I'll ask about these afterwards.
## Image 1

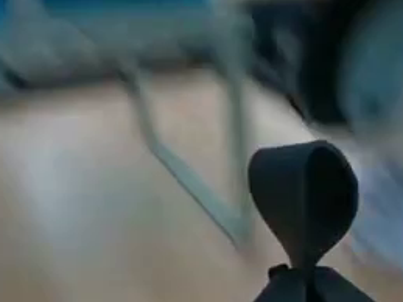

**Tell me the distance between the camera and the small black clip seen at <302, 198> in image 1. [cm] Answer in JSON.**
{"result_cm": 10.9}

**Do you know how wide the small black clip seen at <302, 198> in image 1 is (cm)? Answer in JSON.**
{"result_cm": 2.3}

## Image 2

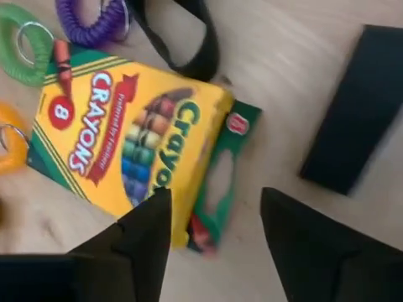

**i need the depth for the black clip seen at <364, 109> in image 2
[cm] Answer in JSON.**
{"result_cm": 9.7}

